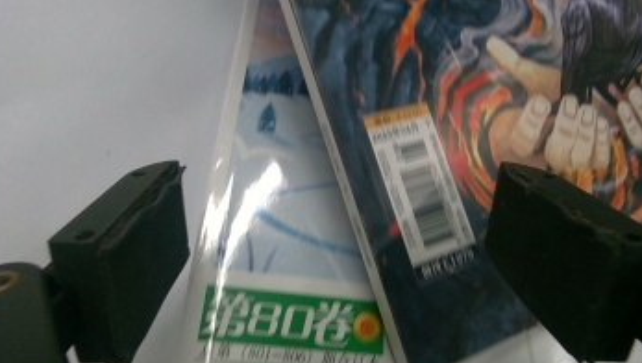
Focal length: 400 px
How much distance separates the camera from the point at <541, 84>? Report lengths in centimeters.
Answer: 12.3 cm.
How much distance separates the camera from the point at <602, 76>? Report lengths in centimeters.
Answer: 12.8 cm.
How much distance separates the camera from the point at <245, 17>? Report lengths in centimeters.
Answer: 15.2 cm.
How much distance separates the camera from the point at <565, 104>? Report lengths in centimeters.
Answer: 12.4 cm.
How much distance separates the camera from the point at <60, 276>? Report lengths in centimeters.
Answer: 6.3 cm.
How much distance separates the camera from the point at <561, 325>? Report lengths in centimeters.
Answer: 7.4 cm.
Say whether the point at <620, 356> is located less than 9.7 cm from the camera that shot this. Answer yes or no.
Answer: Yes.
